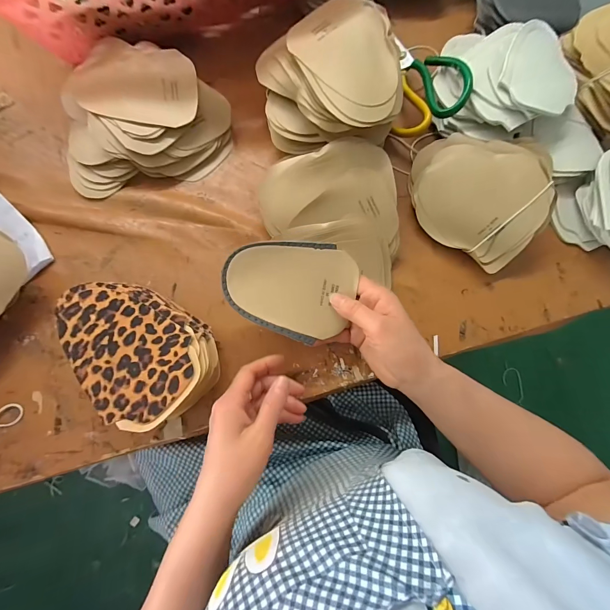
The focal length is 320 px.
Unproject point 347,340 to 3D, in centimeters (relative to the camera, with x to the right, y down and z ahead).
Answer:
(4.7, 4.0, 34.9)

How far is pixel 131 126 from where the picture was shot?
0.356m

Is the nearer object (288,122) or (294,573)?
(294,573)

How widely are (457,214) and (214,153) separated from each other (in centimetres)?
31.2

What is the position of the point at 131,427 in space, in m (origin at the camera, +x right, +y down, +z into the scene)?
(-0.156, 0.111, 0.284)

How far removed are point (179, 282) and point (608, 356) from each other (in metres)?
1.413

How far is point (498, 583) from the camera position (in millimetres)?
170

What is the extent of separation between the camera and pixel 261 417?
0.945 ft

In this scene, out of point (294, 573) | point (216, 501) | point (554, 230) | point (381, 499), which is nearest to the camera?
point (294, 573)

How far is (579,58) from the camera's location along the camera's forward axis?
15.61 inches

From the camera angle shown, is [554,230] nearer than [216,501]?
No

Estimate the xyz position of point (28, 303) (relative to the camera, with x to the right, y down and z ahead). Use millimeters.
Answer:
(-315, -1, 360)

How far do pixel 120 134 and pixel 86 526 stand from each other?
1.088 metres

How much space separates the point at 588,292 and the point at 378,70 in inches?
14.73

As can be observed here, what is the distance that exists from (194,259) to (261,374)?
6.45 inches

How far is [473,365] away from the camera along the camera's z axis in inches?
44.23

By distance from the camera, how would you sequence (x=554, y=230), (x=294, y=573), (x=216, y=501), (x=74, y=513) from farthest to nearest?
(x=74, y=513) → (x=554, y=230) → (x=216, y=501) → (x=294, y=573)

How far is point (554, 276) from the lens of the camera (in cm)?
41.1

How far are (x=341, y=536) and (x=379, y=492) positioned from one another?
4.2 cm

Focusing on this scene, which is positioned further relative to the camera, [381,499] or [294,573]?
[381,499]

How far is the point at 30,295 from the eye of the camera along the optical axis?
0.362 m

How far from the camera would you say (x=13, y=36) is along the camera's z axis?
1.317 feet

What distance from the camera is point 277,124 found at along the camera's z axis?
0.373m
